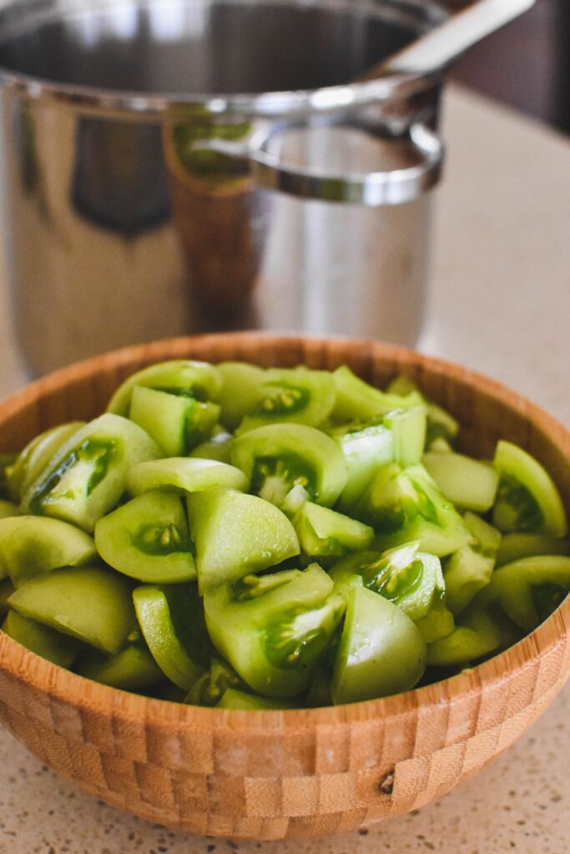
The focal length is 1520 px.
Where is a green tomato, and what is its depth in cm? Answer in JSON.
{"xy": [274, 627], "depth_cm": 53.8}
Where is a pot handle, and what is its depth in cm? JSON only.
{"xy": [345, 183], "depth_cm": 73.9}
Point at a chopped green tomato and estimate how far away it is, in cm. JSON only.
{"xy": [91, 470], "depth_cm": 59.4}
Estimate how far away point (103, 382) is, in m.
0.698
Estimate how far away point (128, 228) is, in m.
0.780
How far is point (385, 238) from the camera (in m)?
0.810
